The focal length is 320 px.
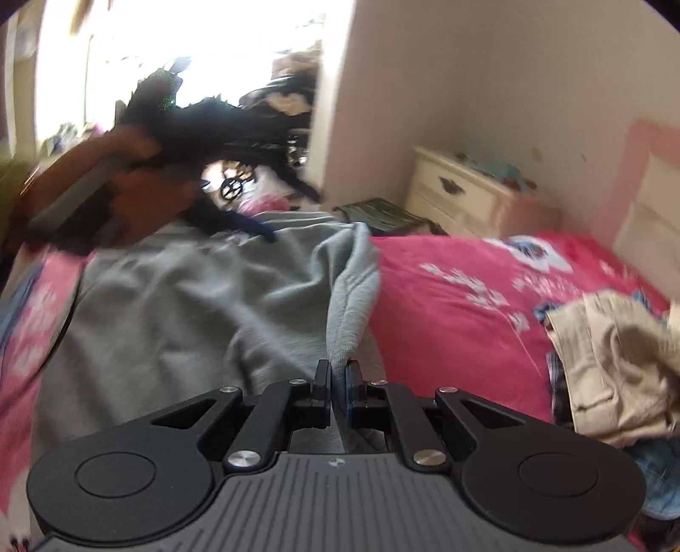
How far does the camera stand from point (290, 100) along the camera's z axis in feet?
4.52

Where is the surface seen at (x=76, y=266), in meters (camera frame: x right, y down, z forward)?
(-0.357, -0.036, 0.320)

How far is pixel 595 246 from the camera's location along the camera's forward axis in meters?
0.73

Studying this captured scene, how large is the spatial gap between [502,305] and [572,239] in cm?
57.5

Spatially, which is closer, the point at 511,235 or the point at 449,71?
the point at 511,235

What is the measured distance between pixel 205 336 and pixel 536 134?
142.9 cm

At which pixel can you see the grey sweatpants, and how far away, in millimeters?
(204, 306), 289 millimeters

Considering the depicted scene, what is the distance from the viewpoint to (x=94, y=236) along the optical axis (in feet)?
0.45

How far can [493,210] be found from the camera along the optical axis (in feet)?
2.97

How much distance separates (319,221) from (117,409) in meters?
0.35

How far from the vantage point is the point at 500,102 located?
1169 millimetres

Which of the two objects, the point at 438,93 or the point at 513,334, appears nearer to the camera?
the point at 513,334

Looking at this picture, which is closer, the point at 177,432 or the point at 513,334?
the point at 177,432

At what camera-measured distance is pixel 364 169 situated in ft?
4.38

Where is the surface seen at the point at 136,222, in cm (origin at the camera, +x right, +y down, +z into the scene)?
(-12.2, -4.2, 15.9)

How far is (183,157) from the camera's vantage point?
17.8 centimetres

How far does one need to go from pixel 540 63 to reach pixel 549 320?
1.33 metres

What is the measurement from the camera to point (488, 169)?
1.02 m
